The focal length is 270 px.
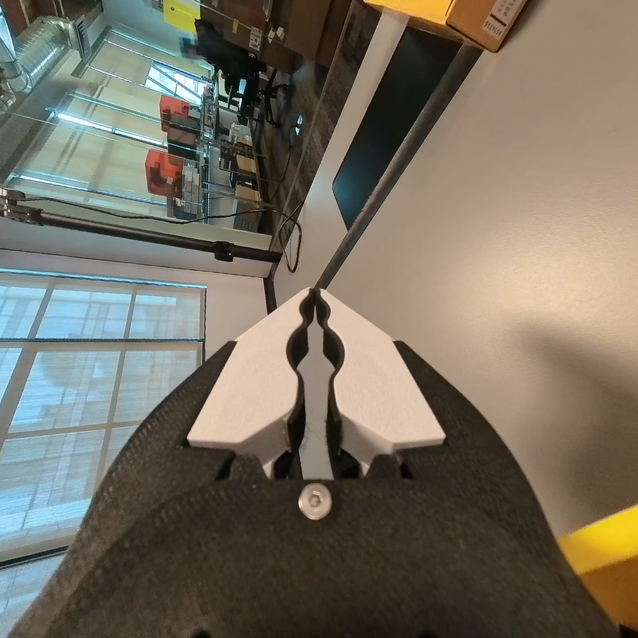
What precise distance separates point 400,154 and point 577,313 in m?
0.193

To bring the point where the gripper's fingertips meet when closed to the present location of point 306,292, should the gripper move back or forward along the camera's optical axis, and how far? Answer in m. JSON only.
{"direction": "back", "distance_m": 0.027}

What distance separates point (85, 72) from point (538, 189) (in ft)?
22.852

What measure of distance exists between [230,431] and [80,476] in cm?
278.7

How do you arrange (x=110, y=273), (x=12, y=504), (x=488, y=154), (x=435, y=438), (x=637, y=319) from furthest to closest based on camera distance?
1. (x=110, y=273)
2. (x=12, y=504)
3. (x=488, y=154)
4. (x=637, y=319)
5. (x=435, y=438)

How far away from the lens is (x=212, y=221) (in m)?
3.601

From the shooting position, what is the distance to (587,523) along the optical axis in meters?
0.121

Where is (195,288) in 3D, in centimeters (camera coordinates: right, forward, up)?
(-146.1, 316.0, 35.5)

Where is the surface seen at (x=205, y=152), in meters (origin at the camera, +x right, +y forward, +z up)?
(-1.760, 4.164, 2.587)

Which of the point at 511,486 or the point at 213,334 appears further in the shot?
the point at 213,334

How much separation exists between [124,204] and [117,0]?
156.49 inches

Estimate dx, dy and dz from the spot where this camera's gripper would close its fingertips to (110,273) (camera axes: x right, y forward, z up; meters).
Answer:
(-2.192, 2.661, 0.465)

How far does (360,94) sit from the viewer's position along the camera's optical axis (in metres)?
0.311

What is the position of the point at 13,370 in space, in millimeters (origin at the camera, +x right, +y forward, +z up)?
(-2445, 2144, -414)

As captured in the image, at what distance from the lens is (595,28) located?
0.127 metres

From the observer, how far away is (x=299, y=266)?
0.460m

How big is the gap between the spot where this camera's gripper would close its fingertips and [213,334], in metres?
2.953

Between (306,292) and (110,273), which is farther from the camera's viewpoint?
(110,273)

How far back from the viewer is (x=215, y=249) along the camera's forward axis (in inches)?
21.35

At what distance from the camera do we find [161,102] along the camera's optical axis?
3918 mm

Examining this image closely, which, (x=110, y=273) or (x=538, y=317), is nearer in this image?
(x=538, y=317)

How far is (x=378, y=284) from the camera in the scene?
264mm

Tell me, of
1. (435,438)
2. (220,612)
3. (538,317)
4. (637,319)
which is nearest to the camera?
(220,612)

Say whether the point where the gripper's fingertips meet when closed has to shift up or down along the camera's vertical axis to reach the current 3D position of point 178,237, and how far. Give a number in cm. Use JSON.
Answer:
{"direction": "up", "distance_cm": 14.4}

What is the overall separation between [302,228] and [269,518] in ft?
1.472

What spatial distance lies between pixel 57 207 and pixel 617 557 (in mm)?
3794

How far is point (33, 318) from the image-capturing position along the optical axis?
2.397 meters
